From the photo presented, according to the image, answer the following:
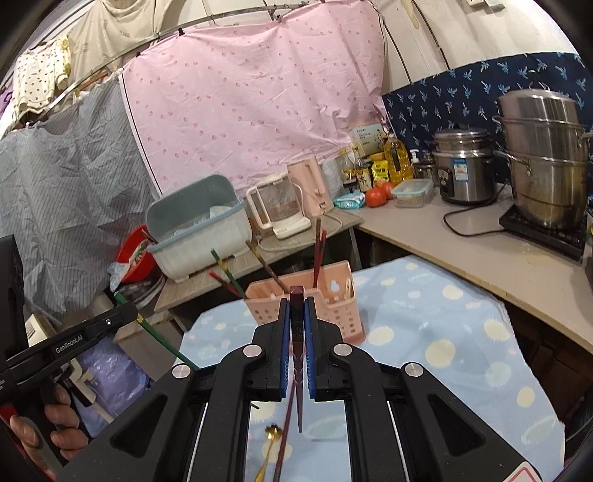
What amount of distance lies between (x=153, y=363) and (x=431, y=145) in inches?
67.61

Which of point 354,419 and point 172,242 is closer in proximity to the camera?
point 354,419

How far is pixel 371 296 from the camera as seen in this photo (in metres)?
0.500

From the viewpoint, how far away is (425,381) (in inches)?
2.14

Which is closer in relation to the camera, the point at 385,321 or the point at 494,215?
the point at 385,321

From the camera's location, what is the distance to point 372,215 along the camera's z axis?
0.843 meters

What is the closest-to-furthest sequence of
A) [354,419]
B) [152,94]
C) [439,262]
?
[354,419], [439,262], [152,94]

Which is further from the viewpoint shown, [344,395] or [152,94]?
[152,94]

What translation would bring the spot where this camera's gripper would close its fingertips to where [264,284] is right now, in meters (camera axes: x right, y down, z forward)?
(-0.065, 0.030, 0.298)

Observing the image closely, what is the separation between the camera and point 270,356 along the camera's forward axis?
0.076 metres

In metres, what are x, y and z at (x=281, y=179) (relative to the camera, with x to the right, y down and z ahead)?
(-0.062, -0.253, 0.802)

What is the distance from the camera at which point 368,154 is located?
114.1cm

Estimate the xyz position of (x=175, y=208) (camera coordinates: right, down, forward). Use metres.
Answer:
(-0.521, -0.176, 0.867)

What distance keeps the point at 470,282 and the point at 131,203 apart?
1.299m

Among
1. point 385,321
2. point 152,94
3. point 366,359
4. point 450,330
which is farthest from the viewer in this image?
point 152,94

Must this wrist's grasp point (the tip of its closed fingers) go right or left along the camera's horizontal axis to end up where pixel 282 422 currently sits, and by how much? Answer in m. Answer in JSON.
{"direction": "left", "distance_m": 0.026}

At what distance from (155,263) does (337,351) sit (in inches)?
40.45

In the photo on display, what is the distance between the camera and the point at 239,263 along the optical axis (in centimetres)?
77.8

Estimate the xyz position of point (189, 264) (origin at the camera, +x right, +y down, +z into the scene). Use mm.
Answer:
(-397, 56, 776)

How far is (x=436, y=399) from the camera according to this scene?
0.156 ft

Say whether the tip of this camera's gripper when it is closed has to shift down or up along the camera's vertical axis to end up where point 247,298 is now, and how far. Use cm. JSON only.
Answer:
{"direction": "down", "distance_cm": 4.7}

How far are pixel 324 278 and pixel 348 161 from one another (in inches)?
36.40

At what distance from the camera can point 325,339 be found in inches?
3.34

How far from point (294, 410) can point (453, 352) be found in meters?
0.273

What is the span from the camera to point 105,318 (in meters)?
0.137

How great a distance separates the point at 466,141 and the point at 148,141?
1.249m

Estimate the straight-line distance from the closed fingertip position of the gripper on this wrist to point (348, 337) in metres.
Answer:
0.304
